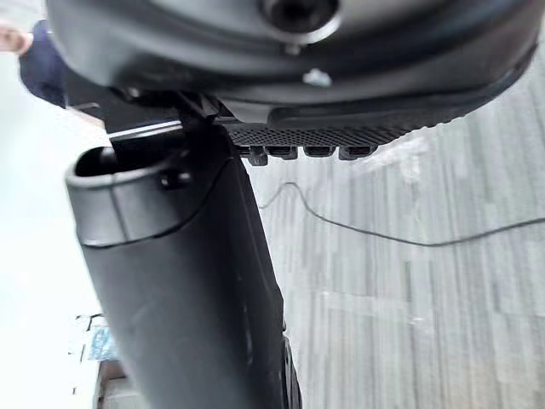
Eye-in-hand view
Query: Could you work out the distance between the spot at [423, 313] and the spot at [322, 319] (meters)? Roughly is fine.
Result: 0.48 meters
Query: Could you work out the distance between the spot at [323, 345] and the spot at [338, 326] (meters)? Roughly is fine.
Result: 0.14 meters
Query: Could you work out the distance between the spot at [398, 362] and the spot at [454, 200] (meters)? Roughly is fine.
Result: 0.51 meters
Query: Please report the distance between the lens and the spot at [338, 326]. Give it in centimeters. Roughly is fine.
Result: 102 centimeters
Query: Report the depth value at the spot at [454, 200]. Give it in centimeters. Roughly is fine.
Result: 70 centimeters
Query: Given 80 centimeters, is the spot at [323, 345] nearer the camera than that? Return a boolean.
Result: false
